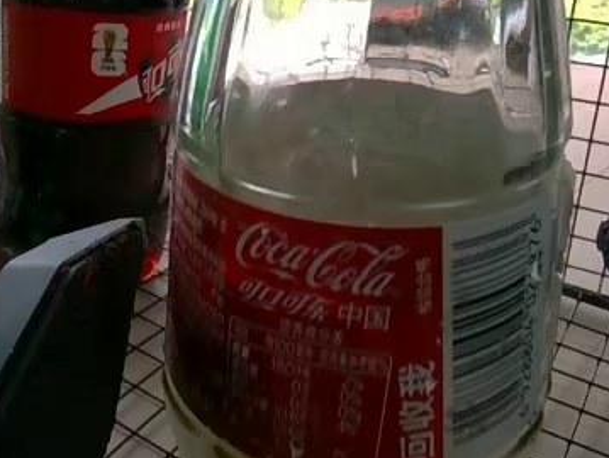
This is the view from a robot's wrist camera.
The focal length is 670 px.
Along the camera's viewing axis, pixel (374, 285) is 6.9cm out.
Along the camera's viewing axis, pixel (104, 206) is 20.8cm out.
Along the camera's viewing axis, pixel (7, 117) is 19.9cm out.
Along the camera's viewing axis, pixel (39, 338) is 6.6cm out.
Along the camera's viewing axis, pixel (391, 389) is 7.2cm out.
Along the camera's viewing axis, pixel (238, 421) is 8.0cm out.
